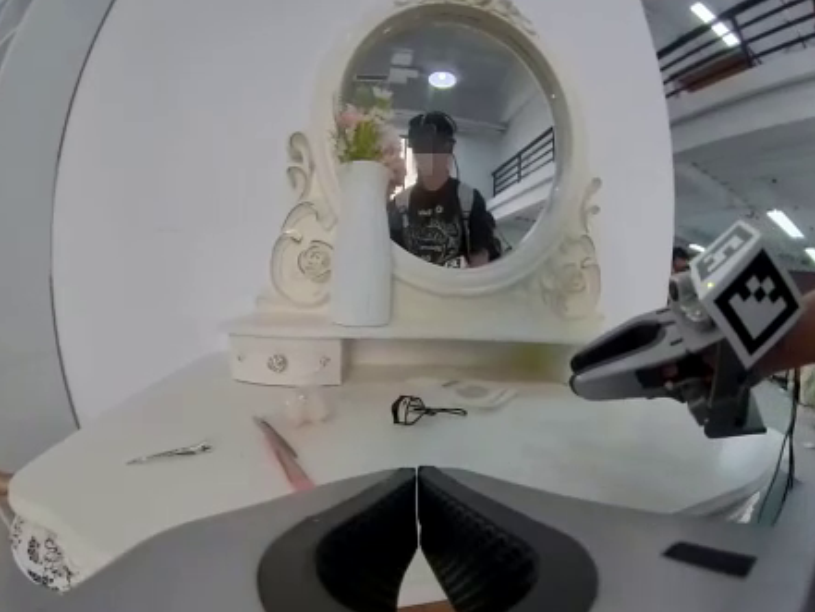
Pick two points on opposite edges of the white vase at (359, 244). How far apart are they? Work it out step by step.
Real size ≈ 7.8 cm
Edges: (337, 244), (390, 244)
Size in the image = 390 - 337 = 53 px
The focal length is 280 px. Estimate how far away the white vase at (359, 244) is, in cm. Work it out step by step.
Distance from the camera = focal length × real size / size in the image = 280 × 7.8 / 53 = 41.2 cm
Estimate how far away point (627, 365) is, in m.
0.19
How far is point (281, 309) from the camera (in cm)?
46.0
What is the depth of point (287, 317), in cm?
42.9
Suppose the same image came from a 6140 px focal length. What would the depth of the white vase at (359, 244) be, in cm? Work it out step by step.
Distance from the camera = focal length × real size / size in the image = 6140 × 7.8 / 53 = 903.6 cm
